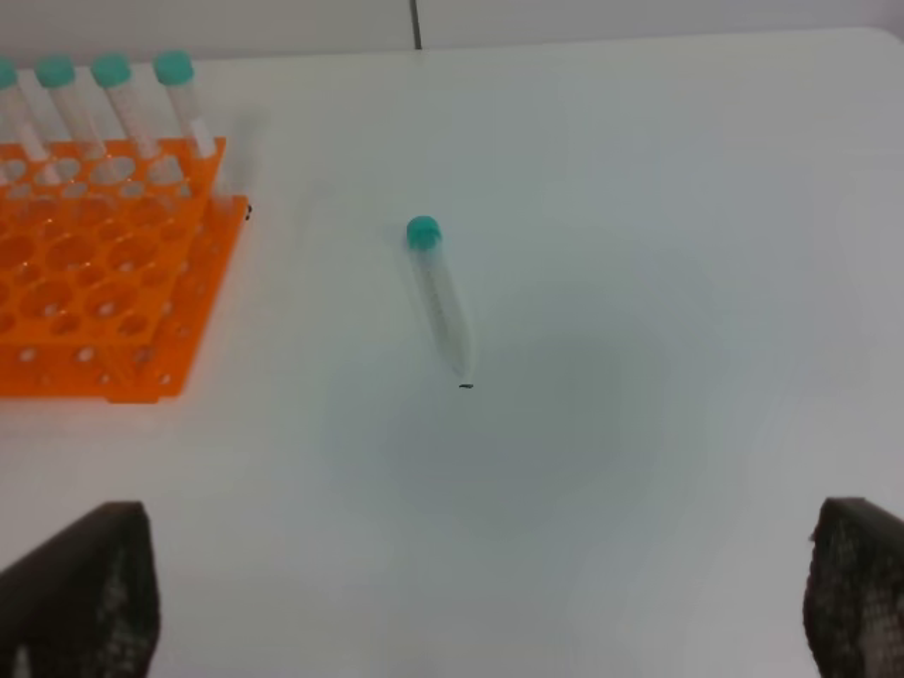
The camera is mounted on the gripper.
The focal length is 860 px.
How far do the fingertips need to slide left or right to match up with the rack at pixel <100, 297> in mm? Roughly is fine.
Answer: Left: 177 millimetres
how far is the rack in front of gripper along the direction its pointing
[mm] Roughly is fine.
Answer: Approximately 333 millimetres
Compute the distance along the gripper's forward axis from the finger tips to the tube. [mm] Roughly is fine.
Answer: Approximately 379 millimetres
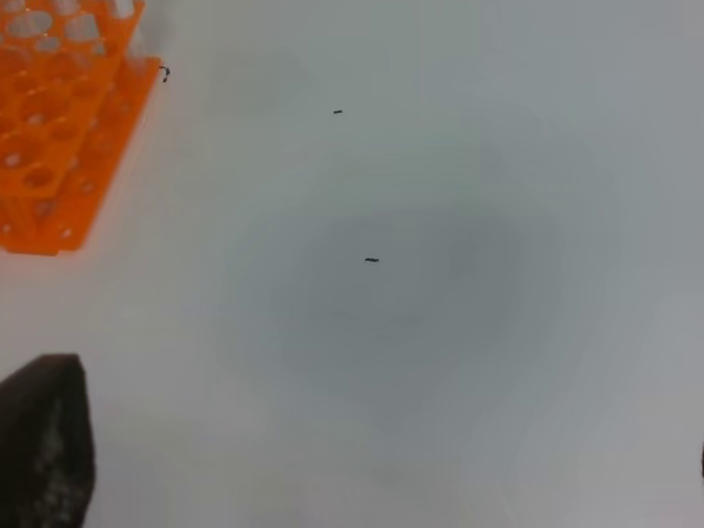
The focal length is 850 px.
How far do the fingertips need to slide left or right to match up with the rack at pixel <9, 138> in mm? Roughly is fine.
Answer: Left: 184 millimetres
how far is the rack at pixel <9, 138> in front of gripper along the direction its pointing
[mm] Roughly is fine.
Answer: Approximately 332 millimetres
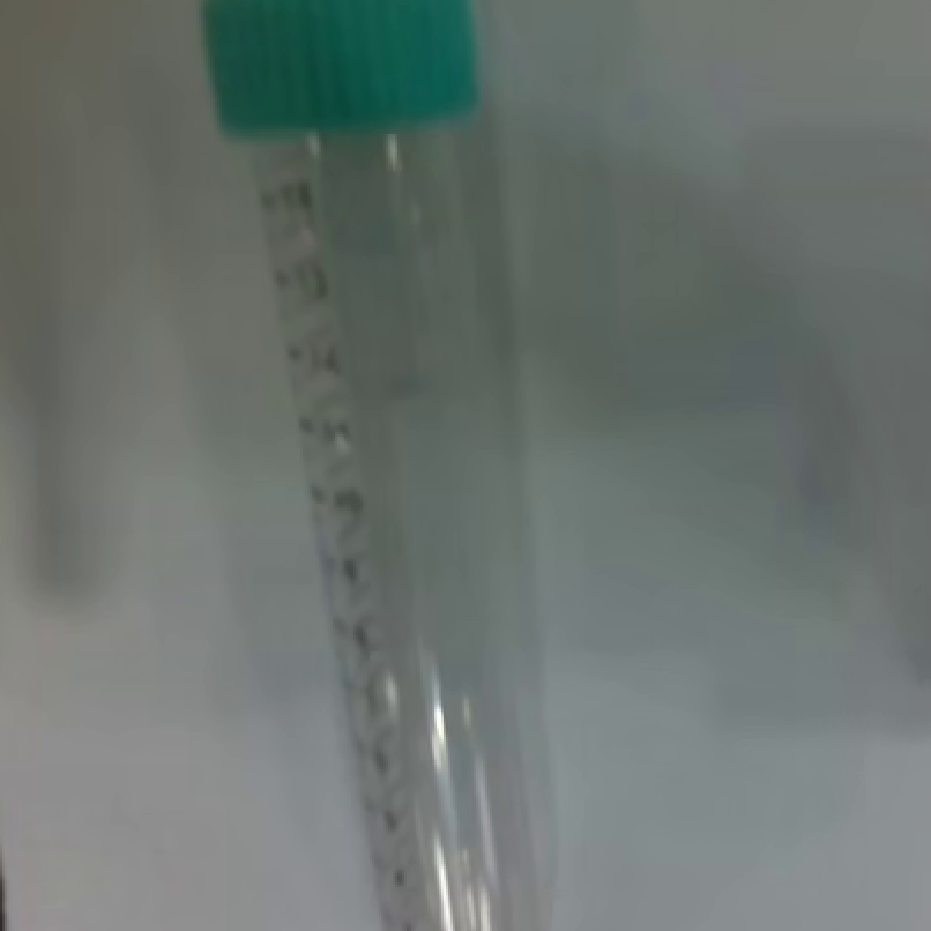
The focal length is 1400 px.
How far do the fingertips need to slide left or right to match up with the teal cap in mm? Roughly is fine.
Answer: Left: 13 millimetres
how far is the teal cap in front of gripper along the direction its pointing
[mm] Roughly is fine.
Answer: Approximately 21 millimetres
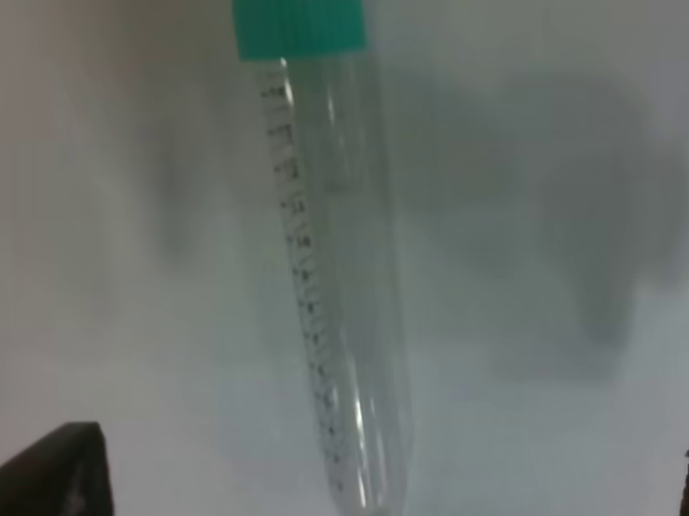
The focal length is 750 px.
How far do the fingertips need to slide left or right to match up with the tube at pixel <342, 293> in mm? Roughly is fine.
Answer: Left: 8 millimetres
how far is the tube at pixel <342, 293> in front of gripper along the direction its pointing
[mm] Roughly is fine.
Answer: Approximately 41 millimetres
